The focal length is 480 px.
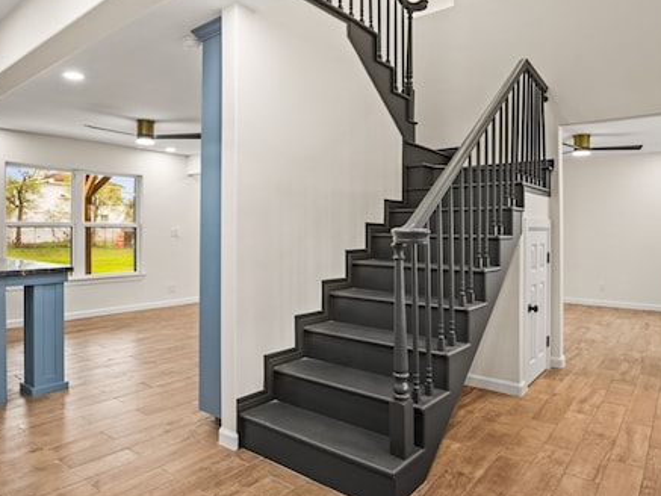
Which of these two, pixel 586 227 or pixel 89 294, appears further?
pixel 586 227

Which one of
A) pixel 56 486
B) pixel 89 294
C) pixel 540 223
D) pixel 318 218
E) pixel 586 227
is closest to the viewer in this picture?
pixel 56 486

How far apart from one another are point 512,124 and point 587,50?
1380mm

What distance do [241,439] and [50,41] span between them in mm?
2559

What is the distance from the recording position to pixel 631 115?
424 cm

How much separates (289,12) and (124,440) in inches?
112

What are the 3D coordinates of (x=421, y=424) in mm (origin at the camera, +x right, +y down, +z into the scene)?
(431, 840, 2335)

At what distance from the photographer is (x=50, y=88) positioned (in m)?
4.16

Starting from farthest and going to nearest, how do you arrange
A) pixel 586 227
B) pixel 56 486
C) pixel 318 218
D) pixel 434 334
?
pixel 586 227 > pixel 318 218 > pixel 434 334 > pixel 56 486

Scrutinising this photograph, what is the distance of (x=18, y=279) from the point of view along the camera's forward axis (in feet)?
11.5

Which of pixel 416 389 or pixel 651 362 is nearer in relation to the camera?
pixel 416 389

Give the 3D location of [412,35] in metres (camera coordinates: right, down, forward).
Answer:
(0.84, -2.21, 4.93)

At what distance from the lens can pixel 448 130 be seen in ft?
16.6

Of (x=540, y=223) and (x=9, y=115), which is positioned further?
(x=9, y=115)

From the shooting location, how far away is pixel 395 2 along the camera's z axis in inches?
185

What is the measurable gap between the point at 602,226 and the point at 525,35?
178 inches

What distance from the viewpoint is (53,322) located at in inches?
145

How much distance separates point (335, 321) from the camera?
11.3ft

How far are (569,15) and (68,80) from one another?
4542 millimetres

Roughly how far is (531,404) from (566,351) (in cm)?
189

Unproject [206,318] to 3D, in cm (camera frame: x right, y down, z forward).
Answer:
(-78, 44, 298)

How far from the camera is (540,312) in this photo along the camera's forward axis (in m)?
4.19

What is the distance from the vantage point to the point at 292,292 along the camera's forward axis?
10.4 ft
